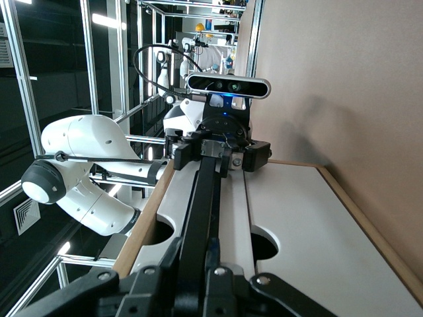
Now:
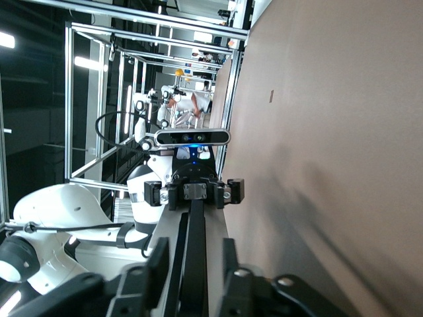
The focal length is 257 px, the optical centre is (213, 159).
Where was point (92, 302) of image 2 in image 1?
on the gripper
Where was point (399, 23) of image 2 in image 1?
out of view
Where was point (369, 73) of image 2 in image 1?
out of view
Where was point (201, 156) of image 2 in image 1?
moved
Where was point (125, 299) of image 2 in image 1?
on the gripper
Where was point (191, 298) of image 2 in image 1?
moved
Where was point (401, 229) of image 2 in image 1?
out of view
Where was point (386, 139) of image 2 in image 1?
out of view
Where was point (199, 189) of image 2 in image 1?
moved
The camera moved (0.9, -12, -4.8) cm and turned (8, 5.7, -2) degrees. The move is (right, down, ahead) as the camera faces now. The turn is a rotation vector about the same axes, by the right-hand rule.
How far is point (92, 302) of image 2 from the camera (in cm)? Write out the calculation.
Match in image 1: it moves with the camera, so can't triangulate
Depth ≈ 10.3 cm
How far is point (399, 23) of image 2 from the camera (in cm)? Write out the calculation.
Match in image 1: out of view, so can't triangulate
Depth ≈ 22.9 cm
